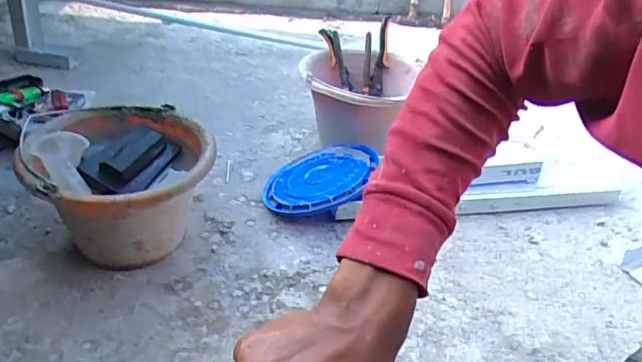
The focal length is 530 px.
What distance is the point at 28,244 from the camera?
787mm

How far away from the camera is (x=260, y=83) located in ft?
4.350

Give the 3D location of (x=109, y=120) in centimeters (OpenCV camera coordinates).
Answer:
(-32.6, -9.4, 81.6)

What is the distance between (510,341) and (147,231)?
1.640 feet

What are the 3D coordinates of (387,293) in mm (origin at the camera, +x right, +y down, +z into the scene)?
(41, 69, 321)

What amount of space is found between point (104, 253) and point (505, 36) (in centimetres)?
59.6

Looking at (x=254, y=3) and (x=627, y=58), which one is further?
(x=254, y=3)

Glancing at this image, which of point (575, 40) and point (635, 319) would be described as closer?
point (575, 40)

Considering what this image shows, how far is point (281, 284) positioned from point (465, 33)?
0.488 metres

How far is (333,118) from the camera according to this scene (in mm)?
987

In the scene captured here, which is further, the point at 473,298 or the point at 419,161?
the point at 473,298

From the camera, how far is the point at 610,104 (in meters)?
0.333

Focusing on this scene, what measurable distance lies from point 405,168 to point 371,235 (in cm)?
5.0

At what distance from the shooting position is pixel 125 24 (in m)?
1.582

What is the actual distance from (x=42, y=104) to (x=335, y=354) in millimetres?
842

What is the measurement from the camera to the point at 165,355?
642 mm

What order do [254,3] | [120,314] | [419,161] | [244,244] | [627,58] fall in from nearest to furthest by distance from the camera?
[627,58], [419,161], [120,314], [244,244], [254,3]

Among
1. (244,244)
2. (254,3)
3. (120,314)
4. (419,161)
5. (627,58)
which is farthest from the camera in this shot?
(254,3)

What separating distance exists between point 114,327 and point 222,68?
82.0 cm

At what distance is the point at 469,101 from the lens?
0.353 m

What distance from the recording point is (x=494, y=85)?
0.343 metres

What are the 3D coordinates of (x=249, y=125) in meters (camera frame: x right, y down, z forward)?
(-0.153, -0.119, 1.139)

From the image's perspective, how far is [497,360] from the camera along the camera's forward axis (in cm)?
66.2
